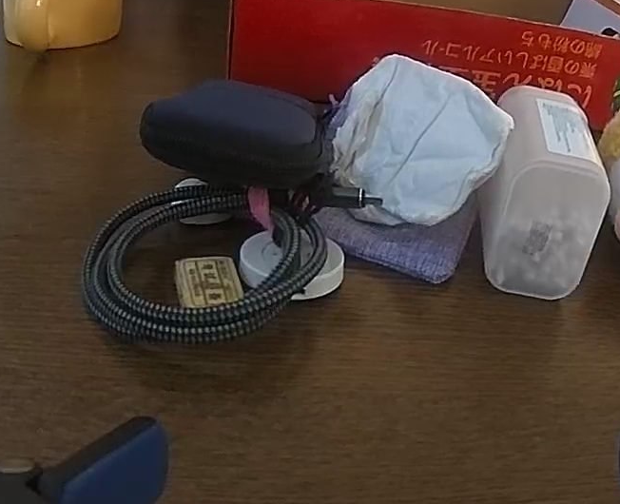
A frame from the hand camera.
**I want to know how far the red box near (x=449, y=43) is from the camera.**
42.3 cm

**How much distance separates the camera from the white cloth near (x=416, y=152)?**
30.9 cm

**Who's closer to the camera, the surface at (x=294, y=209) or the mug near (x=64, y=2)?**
the surface at (x=294, y=209)

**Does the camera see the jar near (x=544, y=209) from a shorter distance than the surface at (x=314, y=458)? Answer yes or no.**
no

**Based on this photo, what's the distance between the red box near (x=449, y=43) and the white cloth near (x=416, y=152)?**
14.8 cm

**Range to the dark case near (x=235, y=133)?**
25.8 cm

